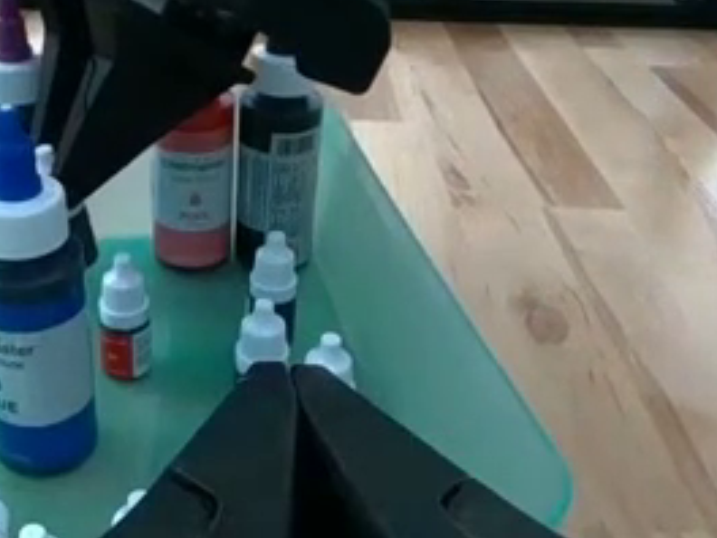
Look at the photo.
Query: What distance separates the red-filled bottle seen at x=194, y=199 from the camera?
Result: about 37.1 cm
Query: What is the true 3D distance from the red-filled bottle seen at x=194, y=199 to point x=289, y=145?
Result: about 4.7 cm
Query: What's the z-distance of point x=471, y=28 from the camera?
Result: about 71.4 cm
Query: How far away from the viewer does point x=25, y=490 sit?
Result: about 26.6 cm
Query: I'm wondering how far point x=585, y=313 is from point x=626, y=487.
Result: about 9.9 cm
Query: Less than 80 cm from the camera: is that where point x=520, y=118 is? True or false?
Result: true
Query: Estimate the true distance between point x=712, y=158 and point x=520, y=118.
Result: about 10.9 cm
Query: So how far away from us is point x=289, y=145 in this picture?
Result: about 37.4 cm
